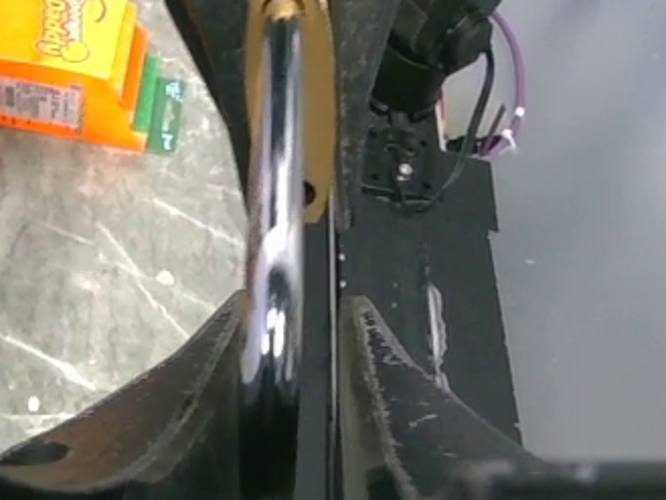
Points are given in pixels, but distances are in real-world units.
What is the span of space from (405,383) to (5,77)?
1.438 feet

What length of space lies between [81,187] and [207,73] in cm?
34.9

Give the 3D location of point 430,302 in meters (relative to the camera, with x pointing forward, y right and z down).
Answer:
(0.531, 0.065, 0.035)

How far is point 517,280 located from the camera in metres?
0.56

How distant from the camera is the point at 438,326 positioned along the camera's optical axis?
0.52m

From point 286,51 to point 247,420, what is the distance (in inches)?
2.63

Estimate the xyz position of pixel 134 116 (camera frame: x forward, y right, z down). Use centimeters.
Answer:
(51.6, -13.0, -8.8)

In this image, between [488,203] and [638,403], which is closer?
[638,403]

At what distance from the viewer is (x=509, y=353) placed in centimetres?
52.9

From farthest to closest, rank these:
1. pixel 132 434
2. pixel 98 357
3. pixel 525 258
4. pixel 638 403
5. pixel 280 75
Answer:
1. pixel 525 258
2. pixel 638 403
3. pixel 98 357
4. pixel 280 75
5. pixel 132 434

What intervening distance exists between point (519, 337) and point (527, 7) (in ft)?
1.17

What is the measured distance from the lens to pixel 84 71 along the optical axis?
0.47 metres

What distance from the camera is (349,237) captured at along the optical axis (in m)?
0.54

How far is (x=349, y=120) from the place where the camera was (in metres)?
0.18

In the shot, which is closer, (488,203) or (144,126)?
(144,126)

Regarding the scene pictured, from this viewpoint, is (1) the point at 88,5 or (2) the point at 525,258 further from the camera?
(2) the point at 525,258

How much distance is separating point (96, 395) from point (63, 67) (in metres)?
0.19

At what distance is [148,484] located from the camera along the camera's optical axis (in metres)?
0.07

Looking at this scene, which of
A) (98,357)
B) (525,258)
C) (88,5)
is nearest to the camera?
(98,357)

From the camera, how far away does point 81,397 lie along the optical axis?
437 mm

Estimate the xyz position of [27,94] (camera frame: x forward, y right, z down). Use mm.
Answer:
(480, -187, -96)

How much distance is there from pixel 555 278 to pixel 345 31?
0.44 m

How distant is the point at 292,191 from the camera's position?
113mm
